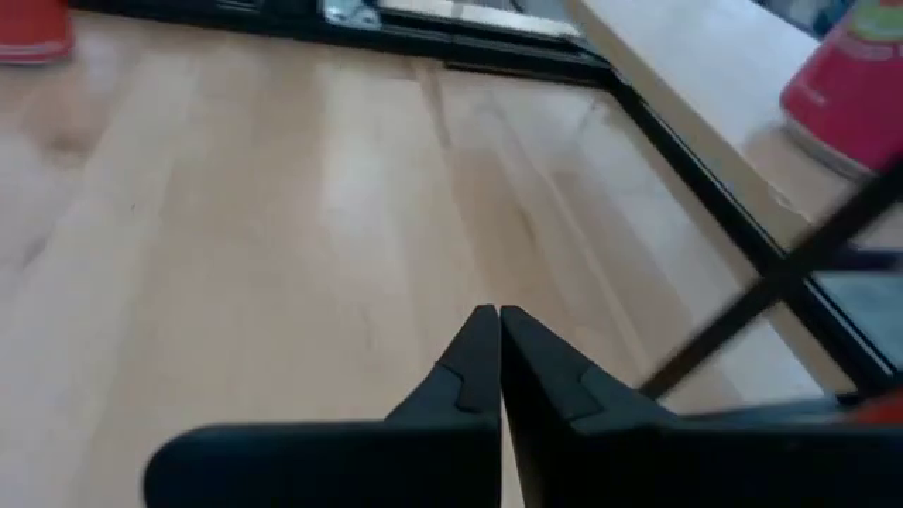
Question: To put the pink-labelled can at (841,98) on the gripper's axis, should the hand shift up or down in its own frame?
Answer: Up

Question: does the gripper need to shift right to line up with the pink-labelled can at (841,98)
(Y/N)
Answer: Y

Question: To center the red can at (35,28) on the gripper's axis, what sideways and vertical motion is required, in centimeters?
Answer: 29.5 cm left; 8.9 cm up

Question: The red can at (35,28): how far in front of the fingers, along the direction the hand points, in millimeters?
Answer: About 250 mm

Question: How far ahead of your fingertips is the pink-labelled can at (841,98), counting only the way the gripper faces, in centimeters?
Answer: About 6.8 cm

